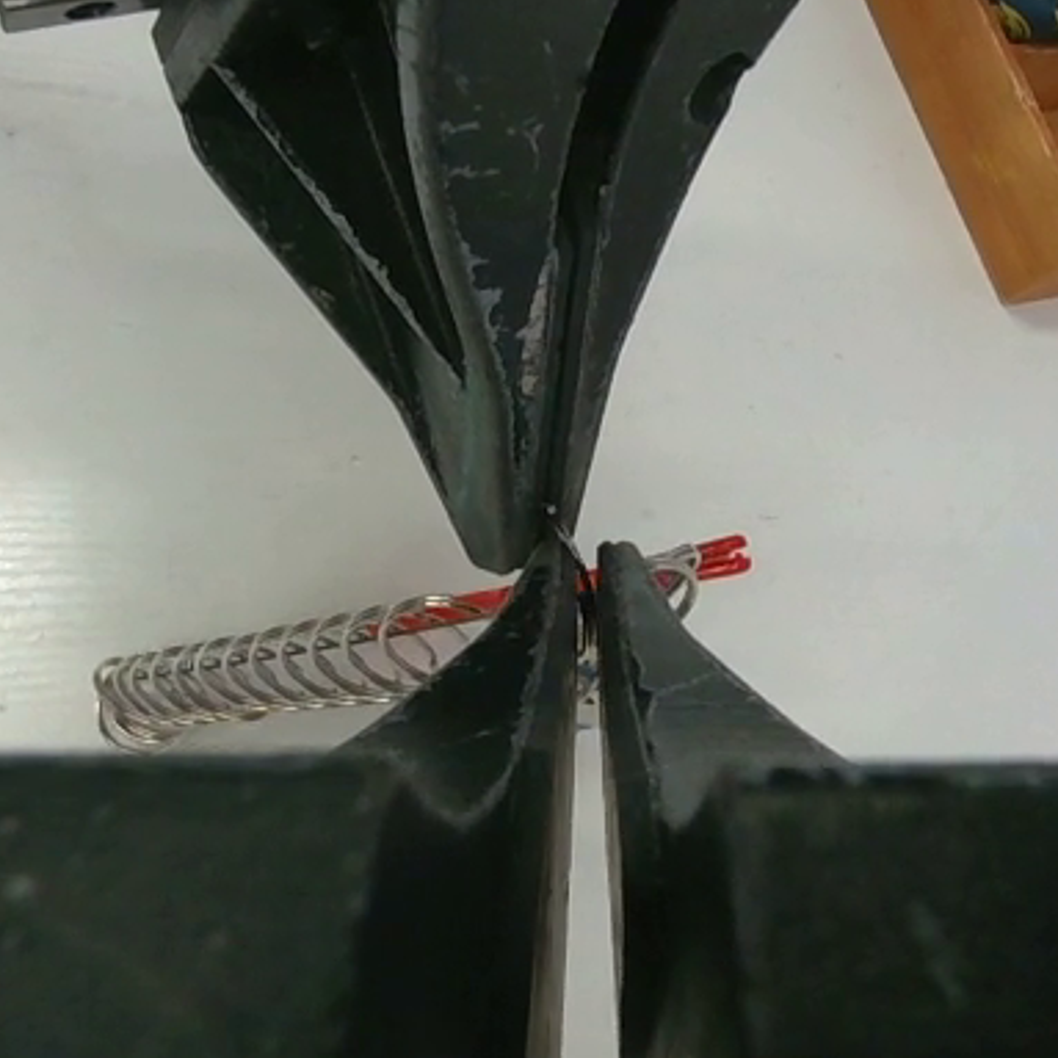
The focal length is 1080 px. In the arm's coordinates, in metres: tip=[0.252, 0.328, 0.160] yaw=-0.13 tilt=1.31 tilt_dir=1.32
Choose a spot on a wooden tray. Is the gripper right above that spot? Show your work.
Wooden tray: at (1048, 167)
Going straight down, the gripper lands at: (344, 711)
Error right in the picture ≈ 0.232 m
Error up in the picture ≈ 0.207 m
Picture right, in the arm's axes = (cos(yaw), sin(yaw)) = (cos(-0.13), sin(-0.13)) = (0.992, -0.130)
Picture up, in the arm's axes = (-sin(yaw), cos(yaw)) = (0.130, 0.992)
Move = error right × picture right + error up × picture up = 0.232 × (0.992, -0.130) + 0.207 × (0.130, 0.992) = (0.257, 0.175) m
Goal = tip + move = (0.252, 0.328) + (0.257, 0.175) = (0.509, 0.503) m
Distance to move = √(0.257² + 0.175²) = 0.311 m
Lined up (within 0.02 m)? 0.311 ≥ 0.02, so no
